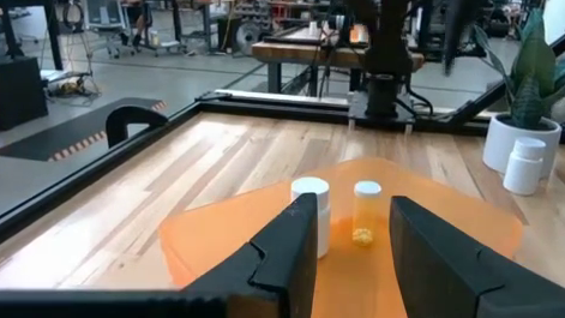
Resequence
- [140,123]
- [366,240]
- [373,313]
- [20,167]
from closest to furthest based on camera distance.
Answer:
[373,313] < [366,240] < [140,123] < [20,167]

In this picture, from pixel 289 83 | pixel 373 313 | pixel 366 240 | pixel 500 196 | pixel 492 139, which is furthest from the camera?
pixel 289 83

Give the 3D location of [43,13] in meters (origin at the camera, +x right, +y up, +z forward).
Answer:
(-2.393, 1.468, 4.119)

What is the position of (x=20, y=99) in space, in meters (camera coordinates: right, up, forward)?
(-2.126, 0.494, 3.380)

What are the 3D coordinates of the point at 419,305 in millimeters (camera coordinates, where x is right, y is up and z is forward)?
(29, -31, 80)

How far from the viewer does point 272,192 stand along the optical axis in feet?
1.279

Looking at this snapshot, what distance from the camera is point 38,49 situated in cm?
433.6

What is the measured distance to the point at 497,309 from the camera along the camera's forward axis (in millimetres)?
51

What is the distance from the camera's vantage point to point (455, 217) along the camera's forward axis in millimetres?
366

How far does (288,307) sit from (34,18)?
507.6cm

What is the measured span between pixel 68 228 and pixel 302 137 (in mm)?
387

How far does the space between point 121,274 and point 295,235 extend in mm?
345

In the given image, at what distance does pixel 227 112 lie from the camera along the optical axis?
0.827m

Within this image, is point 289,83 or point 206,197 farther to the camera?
point 289,83

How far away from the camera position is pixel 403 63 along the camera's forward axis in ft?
2.138

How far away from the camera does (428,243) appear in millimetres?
74

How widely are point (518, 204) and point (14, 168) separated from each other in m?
2.959

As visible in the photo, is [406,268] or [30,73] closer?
[406,268]

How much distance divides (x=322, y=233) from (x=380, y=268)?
6.8 cm

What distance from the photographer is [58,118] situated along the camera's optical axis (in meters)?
3.558

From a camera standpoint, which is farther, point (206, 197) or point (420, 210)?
point (206, 197)

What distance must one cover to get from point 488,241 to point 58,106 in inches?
166.25

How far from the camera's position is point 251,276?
0.065 m
